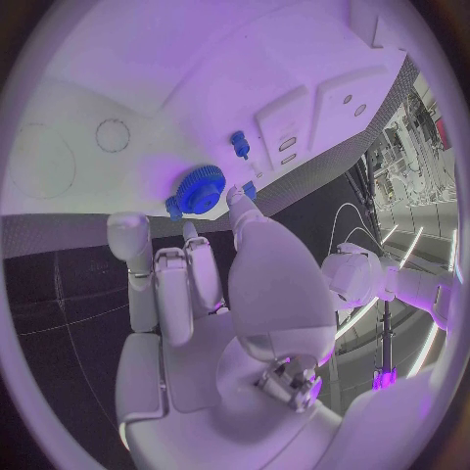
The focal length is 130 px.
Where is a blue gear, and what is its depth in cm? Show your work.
Pixel: (203, 189)
Opposite edges: (181, 210), (221, 170)
Apparent span = √((221 - 181)² + (210 - 170)²) = 57 px
Actual span ≈ 5.8 cm
Depth = focal length · actual span / apparent span = 130 · 5.8 / 57 = 13.2 cm
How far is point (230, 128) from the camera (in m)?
0.100
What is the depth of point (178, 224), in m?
0.252
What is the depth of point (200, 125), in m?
0.086
